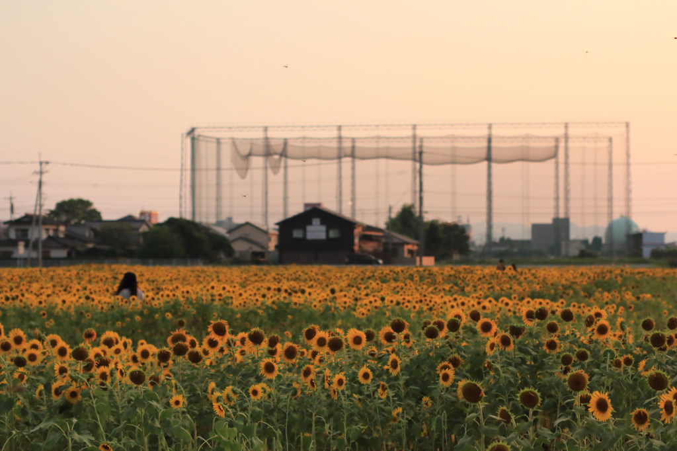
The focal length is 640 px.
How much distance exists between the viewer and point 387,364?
202 inches

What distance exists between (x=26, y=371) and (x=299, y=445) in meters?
2.39

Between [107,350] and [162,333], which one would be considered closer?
[107,350]

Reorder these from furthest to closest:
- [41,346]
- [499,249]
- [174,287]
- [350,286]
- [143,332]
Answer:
[499,249] > [350,286] > [174,287] > [143,332] > [41,346]

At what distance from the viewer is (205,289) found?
1372cm

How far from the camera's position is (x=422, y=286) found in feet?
52.8

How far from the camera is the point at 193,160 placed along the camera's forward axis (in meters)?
64.2

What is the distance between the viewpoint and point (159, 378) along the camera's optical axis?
15.9 feet

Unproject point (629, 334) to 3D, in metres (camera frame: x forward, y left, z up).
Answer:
(5.85, -2.66, -1.00)

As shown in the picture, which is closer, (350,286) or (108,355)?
(108,355)

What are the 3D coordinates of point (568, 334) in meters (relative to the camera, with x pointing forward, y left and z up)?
(5.64, -2.03, -0.96)

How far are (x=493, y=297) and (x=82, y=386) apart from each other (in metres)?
11.6

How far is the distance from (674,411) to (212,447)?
2837 millimetres

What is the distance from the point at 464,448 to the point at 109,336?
10.5 ft

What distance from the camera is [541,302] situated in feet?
31.8

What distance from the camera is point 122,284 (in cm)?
1301

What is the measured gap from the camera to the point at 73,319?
10.7 metres

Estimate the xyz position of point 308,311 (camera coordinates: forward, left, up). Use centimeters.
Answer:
(1110, 52, -150)

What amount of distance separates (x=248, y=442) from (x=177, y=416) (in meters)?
0.79

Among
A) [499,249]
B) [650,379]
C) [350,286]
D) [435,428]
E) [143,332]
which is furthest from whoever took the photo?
[499,249]

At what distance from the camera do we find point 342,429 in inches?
191

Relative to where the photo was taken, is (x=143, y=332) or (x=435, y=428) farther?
(x=143, y=332)

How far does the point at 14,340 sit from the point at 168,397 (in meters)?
1.55
